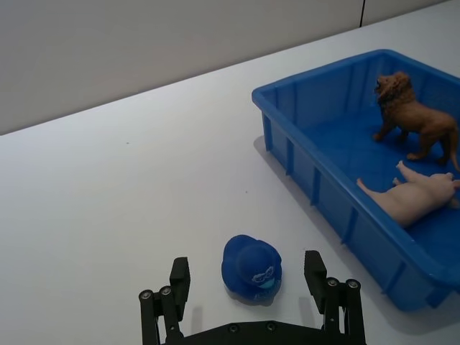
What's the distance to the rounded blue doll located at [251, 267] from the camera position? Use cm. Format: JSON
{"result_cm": 19.0}
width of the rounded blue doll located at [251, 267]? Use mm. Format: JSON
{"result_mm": 45}
